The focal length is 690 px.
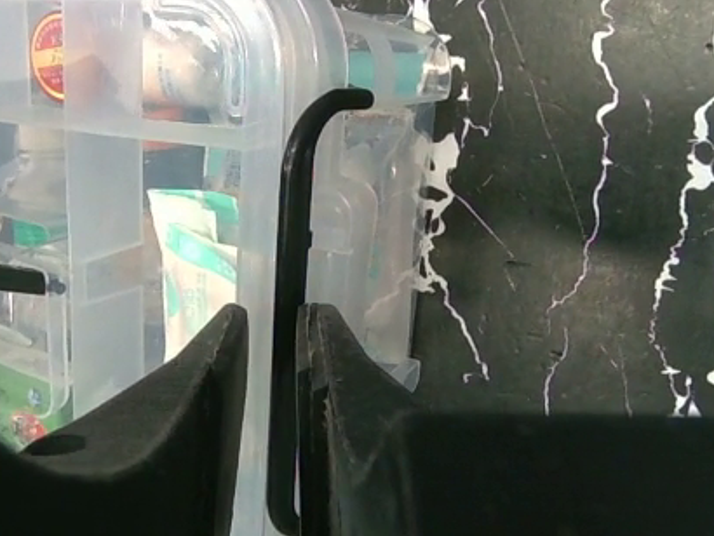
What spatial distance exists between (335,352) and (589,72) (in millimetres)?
167

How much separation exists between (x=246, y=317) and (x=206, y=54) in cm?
5.7

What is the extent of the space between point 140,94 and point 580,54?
5.94 inches

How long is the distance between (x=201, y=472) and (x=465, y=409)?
8.44 inches

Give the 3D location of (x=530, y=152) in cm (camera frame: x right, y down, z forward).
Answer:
(6.1, -4.1, 24.7)

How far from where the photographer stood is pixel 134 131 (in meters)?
0.16

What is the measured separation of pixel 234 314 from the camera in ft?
0.44

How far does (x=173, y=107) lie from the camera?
0.15 metres

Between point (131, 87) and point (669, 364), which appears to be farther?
point (669, 364)

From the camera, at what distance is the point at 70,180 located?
16.5 centimetres

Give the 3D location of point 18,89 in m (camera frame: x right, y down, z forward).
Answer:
(-0.088, -0.047, 0.171)

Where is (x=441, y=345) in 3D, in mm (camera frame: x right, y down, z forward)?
(33, 31, 279)

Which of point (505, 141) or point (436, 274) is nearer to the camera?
point (505, 141)

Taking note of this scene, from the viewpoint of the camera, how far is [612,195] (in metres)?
0.24

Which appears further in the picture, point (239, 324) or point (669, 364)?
point (669, 364)

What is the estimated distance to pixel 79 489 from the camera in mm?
42

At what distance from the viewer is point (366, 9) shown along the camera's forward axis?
10.17 inches

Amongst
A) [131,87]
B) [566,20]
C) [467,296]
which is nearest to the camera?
[131,87]

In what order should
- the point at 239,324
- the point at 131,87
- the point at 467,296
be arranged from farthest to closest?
1. the point at 467,296
2. the point at 131,87
3. the point at 239,324

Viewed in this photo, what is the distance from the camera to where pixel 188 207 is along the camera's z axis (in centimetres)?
15.9

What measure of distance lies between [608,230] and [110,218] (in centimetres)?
16.7

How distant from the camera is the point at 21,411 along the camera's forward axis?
0.20 metres

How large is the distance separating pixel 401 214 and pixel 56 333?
0.13 metres
